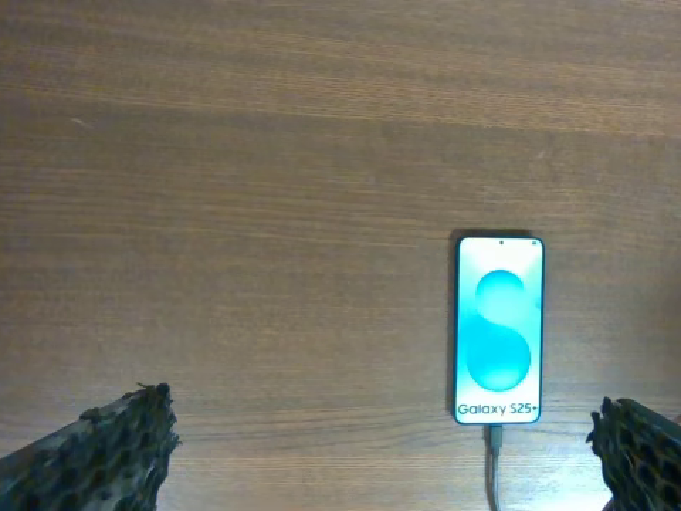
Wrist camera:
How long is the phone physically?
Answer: 6.2in
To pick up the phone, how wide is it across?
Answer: 3.0in
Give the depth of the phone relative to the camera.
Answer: 15.3in
